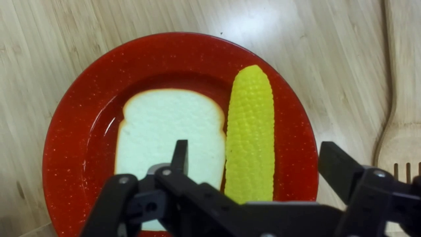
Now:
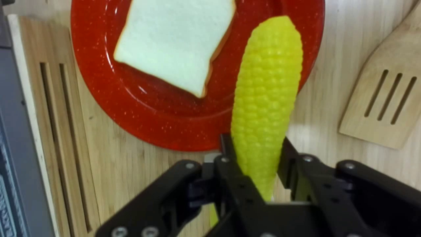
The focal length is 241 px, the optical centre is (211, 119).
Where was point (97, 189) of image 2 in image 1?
out of view
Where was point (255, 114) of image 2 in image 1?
moved
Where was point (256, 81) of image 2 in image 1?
moved
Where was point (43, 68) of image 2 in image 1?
out of view
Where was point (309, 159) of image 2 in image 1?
on the gripper
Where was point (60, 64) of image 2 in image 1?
out of view
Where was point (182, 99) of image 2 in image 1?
out of view
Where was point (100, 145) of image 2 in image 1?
out of view
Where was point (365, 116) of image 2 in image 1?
hidden
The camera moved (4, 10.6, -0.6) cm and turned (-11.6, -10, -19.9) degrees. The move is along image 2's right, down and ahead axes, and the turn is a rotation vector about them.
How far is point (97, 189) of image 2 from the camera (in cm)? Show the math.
Match in image 1: out of view, so can't triangulate
Depth ~ 31.6 cm
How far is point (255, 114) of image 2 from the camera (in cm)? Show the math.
Match in image 1: it moved, so can't triangulate
Depth ~ 13.6 cm
